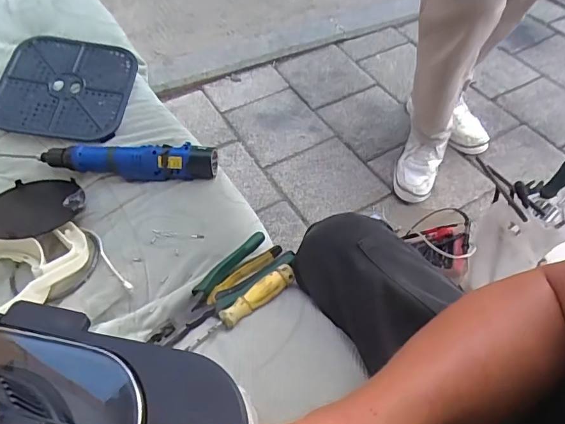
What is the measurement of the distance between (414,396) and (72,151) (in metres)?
0.609

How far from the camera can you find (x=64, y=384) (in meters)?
0.361

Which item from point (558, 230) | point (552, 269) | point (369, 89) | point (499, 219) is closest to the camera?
point (552, 269)

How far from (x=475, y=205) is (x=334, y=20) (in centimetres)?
76.9

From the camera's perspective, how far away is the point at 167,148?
0.672 meters

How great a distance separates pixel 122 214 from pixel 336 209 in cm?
60.5

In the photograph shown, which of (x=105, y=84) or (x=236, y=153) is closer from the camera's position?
(x=105, y=84)

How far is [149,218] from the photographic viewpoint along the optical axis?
0.662m

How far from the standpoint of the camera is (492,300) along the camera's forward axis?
35.4 centimetres

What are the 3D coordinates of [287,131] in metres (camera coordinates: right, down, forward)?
(0.014, -0.222, 1.262)

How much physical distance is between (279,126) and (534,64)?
2.975 feet

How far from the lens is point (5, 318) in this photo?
0.403 m

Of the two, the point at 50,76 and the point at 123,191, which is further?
the point at 50,76

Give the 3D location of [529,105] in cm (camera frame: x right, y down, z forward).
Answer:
(73.5, -31.8, 138.0)

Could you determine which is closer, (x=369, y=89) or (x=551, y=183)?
(x=551, y=183)

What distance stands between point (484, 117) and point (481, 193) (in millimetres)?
266

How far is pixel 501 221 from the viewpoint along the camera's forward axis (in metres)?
0.840

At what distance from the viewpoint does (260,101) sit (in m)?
1.298

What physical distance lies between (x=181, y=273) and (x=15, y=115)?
0.400m

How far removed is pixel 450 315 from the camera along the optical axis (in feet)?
1.151

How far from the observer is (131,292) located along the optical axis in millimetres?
599

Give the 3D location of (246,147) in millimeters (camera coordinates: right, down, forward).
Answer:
(-96, -172, 1233)

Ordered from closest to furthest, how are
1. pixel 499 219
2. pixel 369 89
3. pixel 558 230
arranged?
1. pixel 558 230
2. pixel 499 219
3. pixel 369 89
